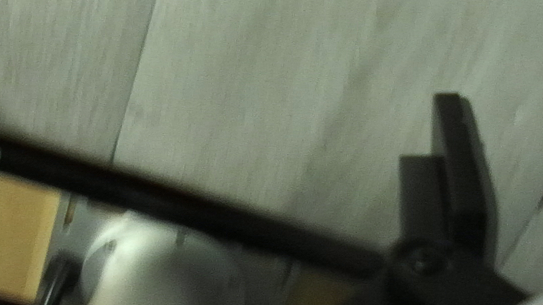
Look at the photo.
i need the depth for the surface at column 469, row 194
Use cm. 11.4
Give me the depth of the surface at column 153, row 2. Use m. 0.470
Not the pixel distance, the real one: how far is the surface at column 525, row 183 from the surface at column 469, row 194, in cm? 42.4
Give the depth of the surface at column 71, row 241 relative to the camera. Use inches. 22.9
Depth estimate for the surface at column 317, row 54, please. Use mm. 475
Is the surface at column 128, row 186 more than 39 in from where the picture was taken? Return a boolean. False
